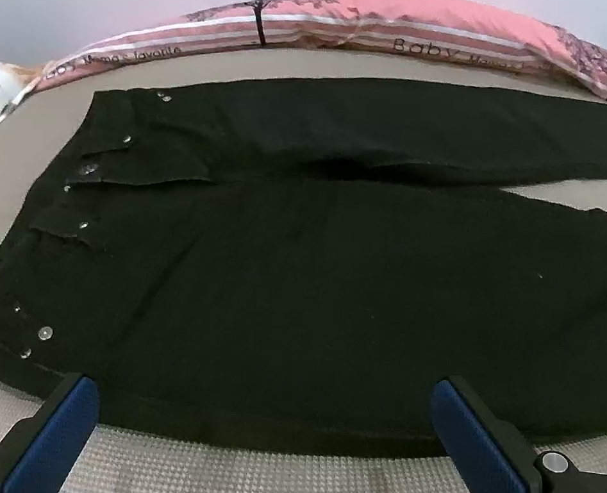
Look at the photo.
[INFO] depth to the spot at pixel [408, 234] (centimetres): 24
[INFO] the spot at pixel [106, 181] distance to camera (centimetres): 28
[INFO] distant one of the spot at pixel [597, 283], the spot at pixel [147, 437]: spot at pixel [597, 283]
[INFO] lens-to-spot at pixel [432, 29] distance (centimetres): 48
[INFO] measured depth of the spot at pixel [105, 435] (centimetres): 15
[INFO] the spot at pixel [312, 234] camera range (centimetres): 24
